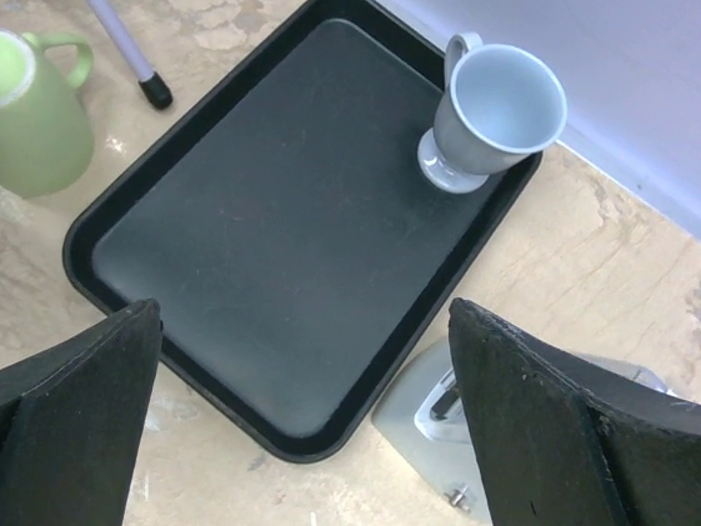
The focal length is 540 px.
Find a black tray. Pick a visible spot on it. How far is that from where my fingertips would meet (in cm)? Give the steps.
Where the fingertips would meet: pixel (301, 342), depth ~ 14.8 cm
Black tray: pixel (274, 223), depth ~ 42.2 cm
Forward = object depth - fingertip depth = 42.2 - 14.8 = 27.4 cm
Right of the fingertips ~ -2.5 cm
Down from the fingertips ~ -4.4 cm
Straight-line distance = sqrt(forward**2 + right**2 + down**2) = sqrt(27.4**2 + (-2.5)**2 + (-4.4)**2) = 27.9 cm
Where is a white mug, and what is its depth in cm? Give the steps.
Position in the image: (502, 106)
Opposite edges: (476, 189), (517, 47)
Size in pixels = sqrt((517 - 476)**2 + (189 - 47)**2) = 148 px
True size ~ 11.4 cm
Distance from the camera = focal length * true size / size in pixels = 540 * 11.4 / 148 = 41.6 cm
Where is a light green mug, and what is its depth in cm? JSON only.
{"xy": [16, 119], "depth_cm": 32.5}
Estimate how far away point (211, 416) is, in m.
0.375
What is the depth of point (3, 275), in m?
0.382
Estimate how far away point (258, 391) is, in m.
0.383
